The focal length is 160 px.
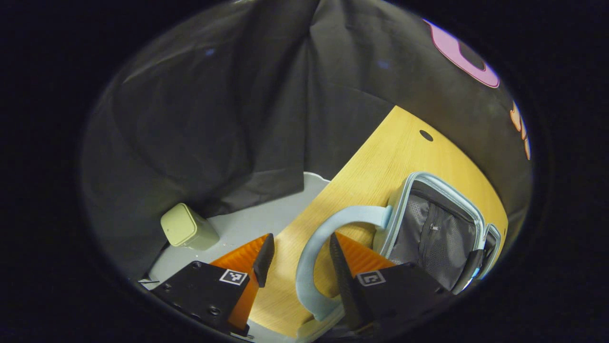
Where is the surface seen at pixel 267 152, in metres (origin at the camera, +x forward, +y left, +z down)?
(0.655, 0.161, -0.112)

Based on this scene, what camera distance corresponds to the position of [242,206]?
780 millimetres

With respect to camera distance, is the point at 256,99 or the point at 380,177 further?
the point at 256,99

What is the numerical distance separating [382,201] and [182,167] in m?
0.553

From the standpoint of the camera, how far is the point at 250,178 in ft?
2.339

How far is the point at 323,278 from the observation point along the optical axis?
121 mm

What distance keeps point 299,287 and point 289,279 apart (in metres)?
0.021

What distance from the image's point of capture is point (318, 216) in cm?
17.1

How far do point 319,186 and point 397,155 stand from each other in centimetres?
74.4

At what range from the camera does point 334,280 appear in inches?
4.70

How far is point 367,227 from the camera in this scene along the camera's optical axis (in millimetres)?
164

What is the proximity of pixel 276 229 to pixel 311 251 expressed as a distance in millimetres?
740

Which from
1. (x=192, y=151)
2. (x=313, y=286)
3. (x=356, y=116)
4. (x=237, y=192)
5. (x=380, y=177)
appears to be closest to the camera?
(x=313, y=286)

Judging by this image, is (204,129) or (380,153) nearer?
(380,153)

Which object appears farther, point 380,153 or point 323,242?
point 380,153

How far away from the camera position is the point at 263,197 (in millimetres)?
825

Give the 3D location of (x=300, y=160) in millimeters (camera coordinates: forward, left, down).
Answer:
(827, 16, -87)

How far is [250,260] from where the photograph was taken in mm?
86

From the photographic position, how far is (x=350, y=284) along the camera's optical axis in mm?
63

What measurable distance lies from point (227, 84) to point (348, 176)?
0.404 meters

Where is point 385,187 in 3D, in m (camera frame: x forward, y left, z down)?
(0.213, -0.127, 0.024)

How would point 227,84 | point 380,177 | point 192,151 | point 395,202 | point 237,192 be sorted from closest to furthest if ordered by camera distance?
point 395,202
point 380,177
point 227,84
point 192,151
point 237,192

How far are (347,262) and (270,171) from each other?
0.709 m
